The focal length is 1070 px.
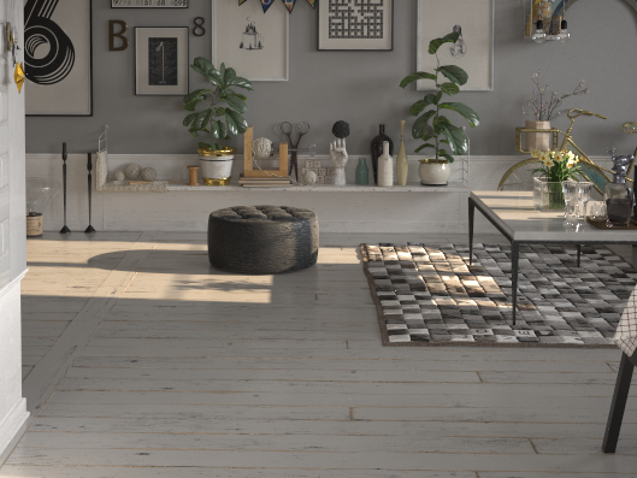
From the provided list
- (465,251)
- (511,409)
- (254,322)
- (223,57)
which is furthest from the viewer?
(223,57)

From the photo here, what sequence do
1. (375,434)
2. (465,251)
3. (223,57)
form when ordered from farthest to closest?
(223,57), (465,251), (375,434)

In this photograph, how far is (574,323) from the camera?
573cm

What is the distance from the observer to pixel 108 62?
802 centimetres

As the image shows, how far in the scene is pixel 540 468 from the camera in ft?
12.8

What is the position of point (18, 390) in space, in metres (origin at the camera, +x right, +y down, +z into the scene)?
(-1.18, 0.59, 4.24)

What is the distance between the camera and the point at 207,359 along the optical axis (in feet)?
16.7

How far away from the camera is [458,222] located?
8.30 m

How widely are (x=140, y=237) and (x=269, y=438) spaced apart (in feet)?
13.3

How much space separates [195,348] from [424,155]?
3451 millimetres

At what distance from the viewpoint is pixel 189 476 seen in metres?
3.79

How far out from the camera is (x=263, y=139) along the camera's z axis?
792 centimetres

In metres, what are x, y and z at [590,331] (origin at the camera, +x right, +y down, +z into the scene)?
(1.37, 0.46, 5.55)

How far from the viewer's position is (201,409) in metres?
4.43

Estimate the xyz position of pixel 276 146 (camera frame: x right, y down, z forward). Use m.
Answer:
(-0.32, -0.71, 8.17)

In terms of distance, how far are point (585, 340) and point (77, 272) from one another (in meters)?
3.18

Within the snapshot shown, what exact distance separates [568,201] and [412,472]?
2361 millimetres

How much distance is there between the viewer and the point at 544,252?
7492mm

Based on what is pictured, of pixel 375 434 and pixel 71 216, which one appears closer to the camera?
pixel 375 434

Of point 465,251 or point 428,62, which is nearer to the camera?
point 465,251

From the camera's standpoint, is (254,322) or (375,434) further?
(254,322)

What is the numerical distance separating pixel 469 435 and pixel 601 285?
8.70ft

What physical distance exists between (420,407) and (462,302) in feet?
5.45
